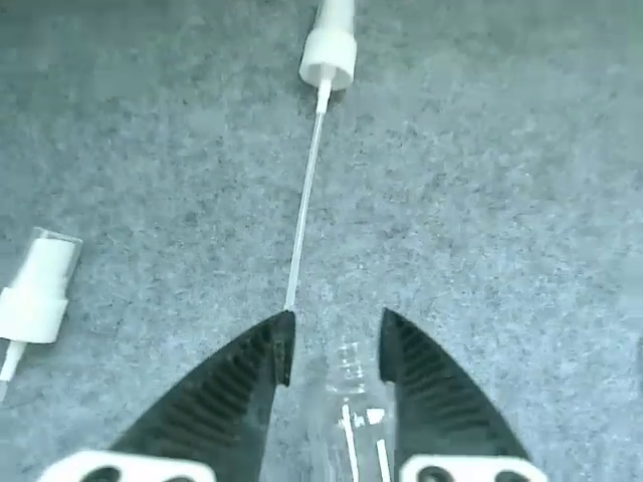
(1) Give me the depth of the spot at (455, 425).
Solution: About 3.4 in from the camera.
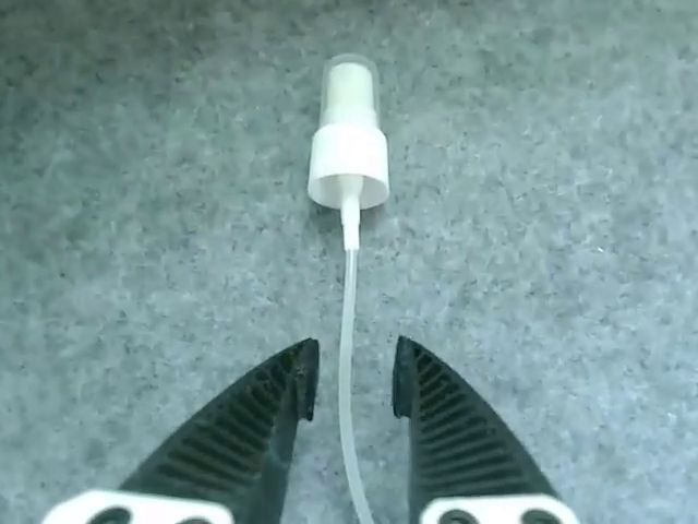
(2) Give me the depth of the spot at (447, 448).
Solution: About 3.5 in from the camera.
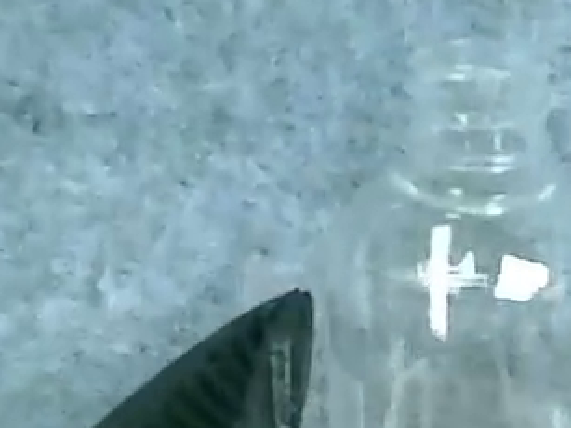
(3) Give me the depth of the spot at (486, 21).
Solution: About 4.8 in from the camera.
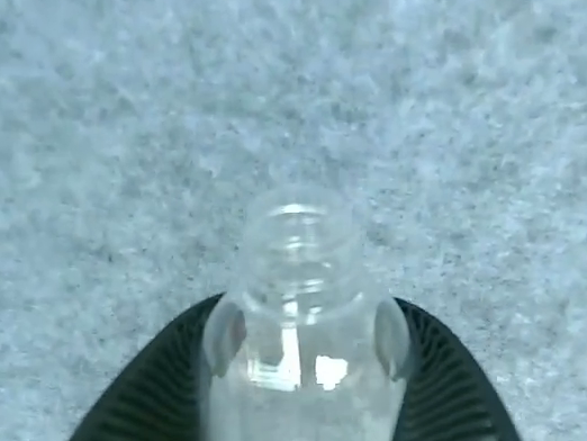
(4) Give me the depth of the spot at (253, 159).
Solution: About 5.1 in from the camera.
